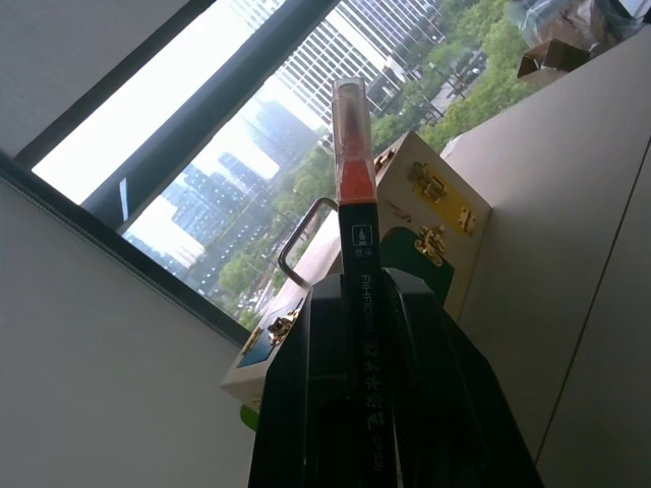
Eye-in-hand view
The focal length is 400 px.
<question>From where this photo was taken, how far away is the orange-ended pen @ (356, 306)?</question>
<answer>8.5 cm</answer>
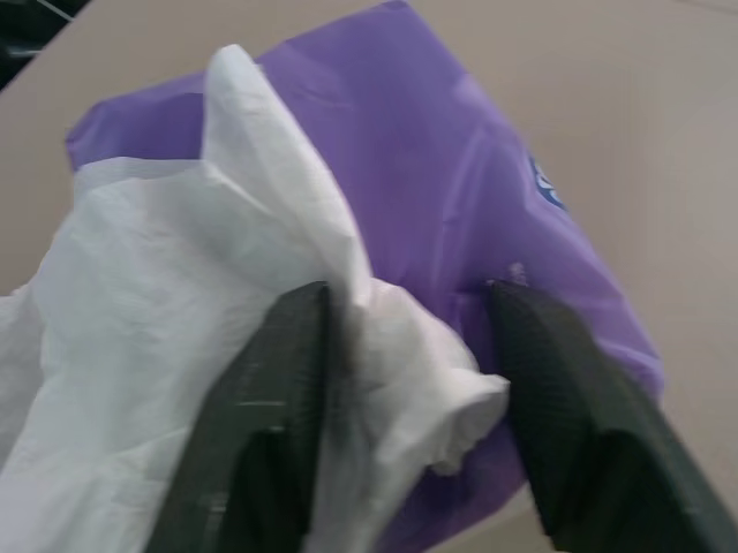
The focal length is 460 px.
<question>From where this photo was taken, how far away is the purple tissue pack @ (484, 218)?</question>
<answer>10.4 cm</answer>
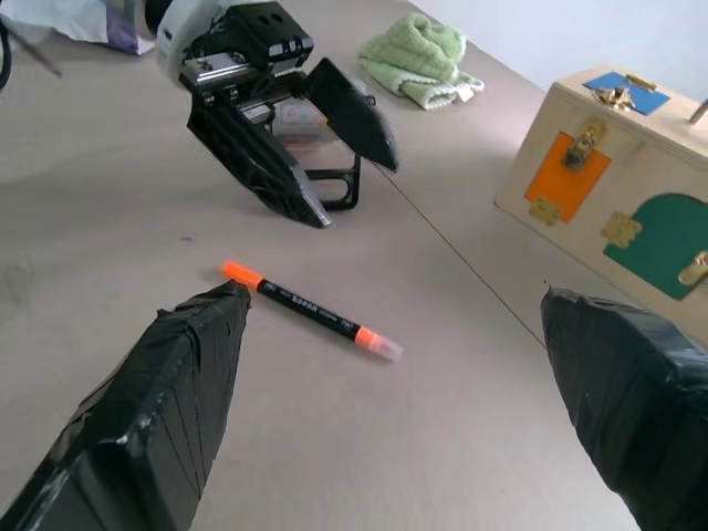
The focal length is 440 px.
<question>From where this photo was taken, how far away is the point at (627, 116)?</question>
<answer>32.8 cm</answer>
